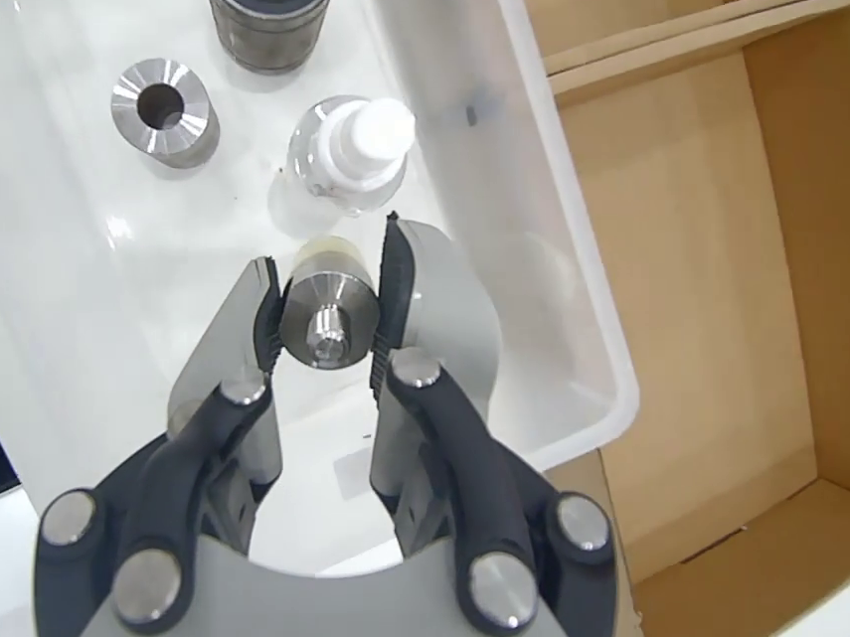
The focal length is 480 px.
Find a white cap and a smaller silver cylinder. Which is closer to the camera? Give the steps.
White cap: at (365, 138), depth ≈ 11.2 cm
Smaller silver cylinder: at (161, 109), depth ≈ 19.1 cm
Comparison: 11.2 < 19.1
Closer: white cap
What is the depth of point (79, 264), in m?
0.225
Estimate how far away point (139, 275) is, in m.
0.236
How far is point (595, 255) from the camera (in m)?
0.172
